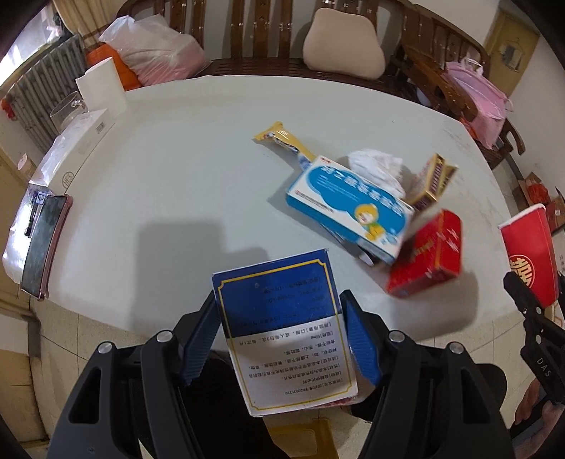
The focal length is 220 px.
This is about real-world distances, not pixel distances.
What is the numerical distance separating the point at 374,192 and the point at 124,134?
389 millimetres

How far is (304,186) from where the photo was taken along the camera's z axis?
0.19 m

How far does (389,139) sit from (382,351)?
0.33 metres

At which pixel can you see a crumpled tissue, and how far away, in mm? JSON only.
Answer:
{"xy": [376, 169], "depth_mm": 205}

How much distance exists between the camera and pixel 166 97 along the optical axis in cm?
32.7

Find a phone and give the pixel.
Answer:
(44, 243)

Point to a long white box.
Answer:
(80, 147)

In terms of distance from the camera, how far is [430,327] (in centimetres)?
18.1

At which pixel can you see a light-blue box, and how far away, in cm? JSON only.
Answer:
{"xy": [348, 208], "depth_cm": 17.9}

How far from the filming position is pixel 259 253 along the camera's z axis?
0.675 feet

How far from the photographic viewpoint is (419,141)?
310 mm

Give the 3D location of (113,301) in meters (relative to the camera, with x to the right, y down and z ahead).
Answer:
(-0.178, 0.073, 0.171)

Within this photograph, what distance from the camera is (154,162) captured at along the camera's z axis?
249mm

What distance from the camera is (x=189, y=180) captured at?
0.24 meters

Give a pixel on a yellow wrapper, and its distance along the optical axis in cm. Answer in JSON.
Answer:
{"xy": [283, 138], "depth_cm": 24.2}

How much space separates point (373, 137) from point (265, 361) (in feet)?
1.07

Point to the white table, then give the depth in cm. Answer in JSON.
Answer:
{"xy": [176, 183], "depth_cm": 23.6}

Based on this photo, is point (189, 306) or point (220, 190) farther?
point (220, 190)

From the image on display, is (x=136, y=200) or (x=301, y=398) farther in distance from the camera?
(x=136, y=200)

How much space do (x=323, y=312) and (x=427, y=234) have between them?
122mm

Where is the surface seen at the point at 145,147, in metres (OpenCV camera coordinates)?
(-0.201, -0.123, 0.263)

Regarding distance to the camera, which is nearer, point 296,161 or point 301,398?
point 301,398

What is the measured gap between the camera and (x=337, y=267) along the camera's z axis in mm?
205
